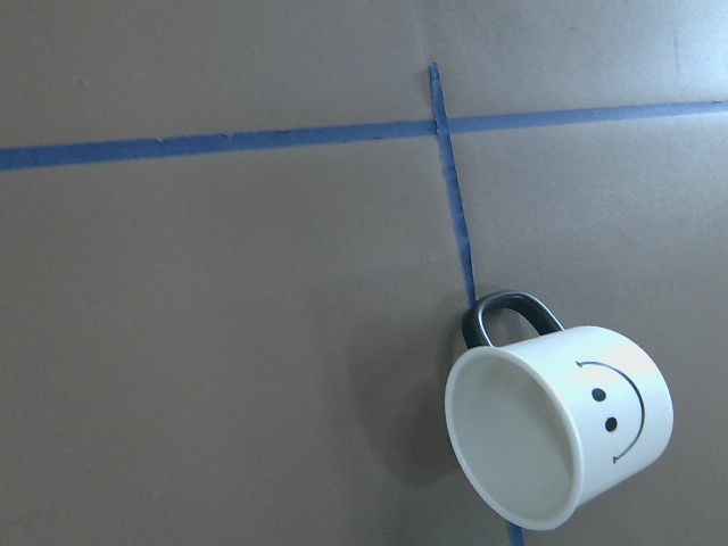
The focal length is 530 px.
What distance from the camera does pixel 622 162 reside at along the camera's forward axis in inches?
15.23

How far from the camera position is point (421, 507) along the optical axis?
0.301 m

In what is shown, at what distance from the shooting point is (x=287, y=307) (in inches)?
11.13

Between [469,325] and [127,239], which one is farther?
[469,325]

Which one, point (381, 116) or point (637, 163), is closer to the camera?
point (381, 116)

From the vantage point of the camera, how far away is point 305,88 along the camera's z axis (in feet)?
0.981

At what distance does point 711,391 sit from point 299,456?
32.4 cm

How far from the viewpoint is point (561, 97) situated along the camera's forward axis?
0.370 meters

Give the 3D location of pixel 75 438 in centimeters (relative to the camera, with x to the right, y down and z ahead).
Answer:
(-13.1, 7.4, 24.0)

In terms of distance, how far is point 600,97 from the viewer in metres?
0.385

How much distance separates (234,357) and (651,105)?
1.185 feet

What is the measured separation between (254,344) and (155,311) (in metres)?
0.051

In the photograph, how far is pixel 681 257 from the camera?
0.402 metres

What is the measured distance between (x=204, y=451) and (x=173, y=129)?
16.3cm

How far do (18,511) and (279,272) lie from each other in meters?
0.158

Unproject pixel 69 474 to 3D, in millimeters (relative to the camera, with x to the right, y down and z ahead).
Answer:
(-133, 90, 238)

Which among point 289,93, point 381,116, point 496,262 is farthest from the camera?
point 496,262

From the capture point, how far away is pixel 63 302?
244 mm

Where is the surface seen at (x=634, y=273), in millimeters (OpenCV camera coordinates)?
(194, -2, 381)

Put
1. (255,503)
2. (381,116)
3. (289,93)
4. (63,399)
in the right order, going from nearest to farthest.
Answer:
(63,399), (255,503), (289,93), (381,116)

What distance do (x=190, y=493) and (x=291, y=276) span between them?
11.8cm

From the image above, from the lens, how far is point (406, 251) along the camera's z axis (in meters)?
0.313

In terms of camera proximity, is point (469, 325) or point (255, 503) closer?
point (255, 503)
